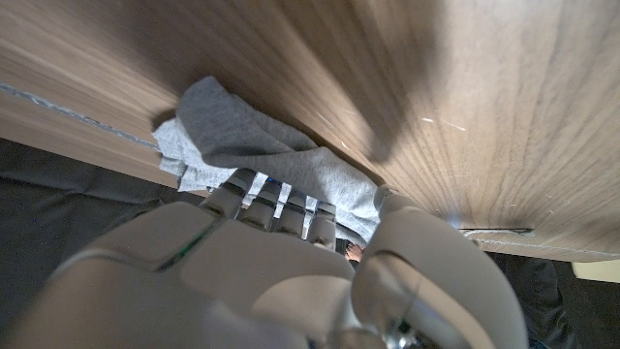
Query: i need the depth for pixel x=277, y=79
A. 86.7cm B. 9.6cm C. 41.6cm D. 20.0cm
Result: B
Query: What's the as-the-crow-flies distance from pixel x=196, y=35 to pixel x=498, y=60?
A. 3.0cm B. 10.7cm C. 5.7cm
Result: B
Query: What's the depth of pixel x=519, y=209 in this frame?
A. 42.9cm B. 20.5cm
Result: B
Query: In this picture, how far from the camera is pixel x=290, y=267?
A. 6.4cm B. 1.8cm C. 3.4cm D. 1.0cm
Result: A
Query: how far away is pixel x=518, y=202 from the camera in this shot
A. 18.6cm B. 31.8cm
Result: A
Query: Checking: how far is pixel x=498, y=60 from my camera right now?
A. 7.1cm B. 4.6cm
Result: A
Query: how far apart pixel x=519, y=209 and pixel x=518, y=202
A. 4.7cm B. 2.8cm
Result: B
